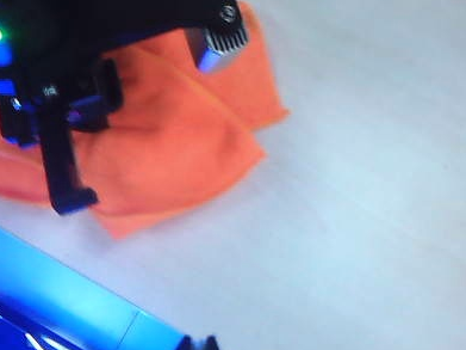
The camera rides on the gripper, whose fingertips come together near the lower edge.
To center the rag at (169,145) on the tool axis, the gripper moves 4.4cm left and 10.0cm down.
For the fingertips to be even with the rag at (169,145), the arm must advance 21.8cm.
